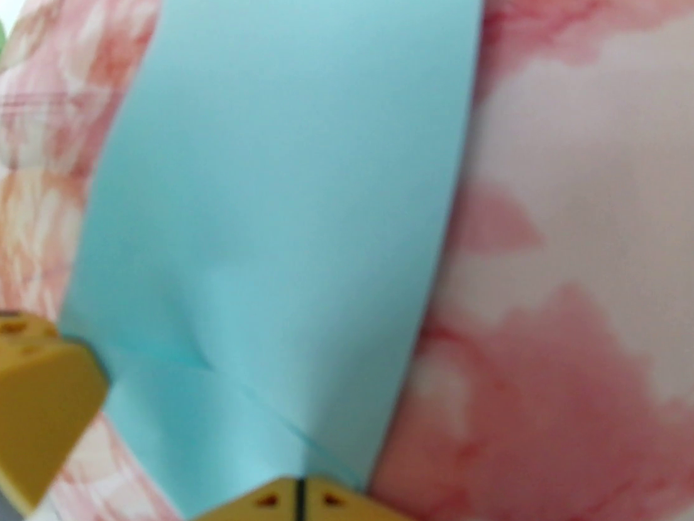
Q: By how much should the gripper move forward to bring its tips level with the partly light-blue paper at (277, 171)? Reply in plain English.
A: Looking down the gripper's axis, the fingertips are behind the partly light-blue paper at (277, 171) by 25 millimetres.
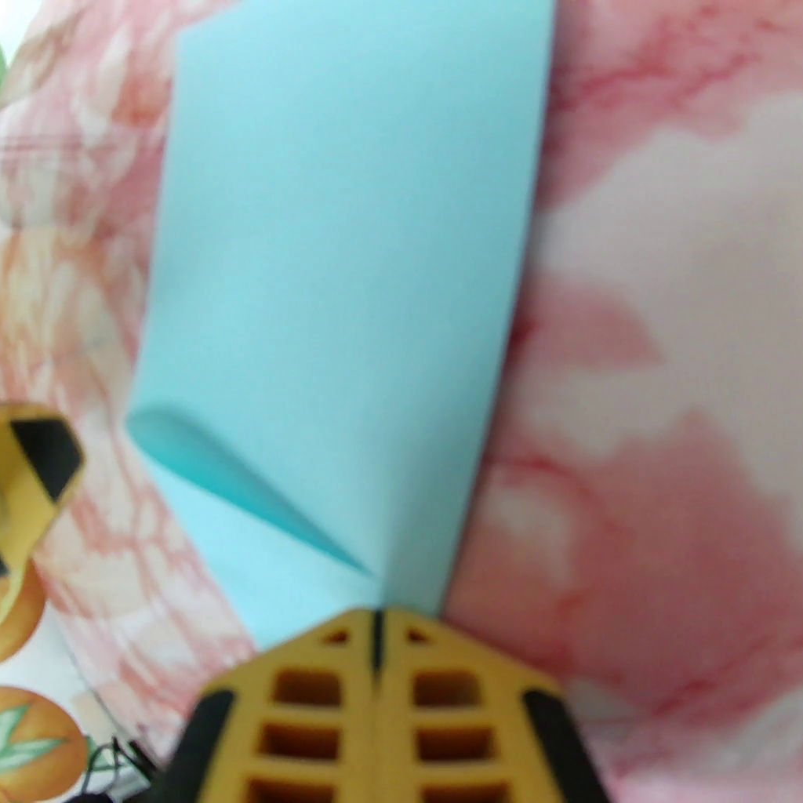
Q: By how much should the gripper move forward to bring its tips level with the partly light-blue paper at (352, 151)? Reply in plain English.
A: Looking down the gripper's axis, the fingertips are behind the partly light-blue paper at (352, 151) by 28 millimetres.
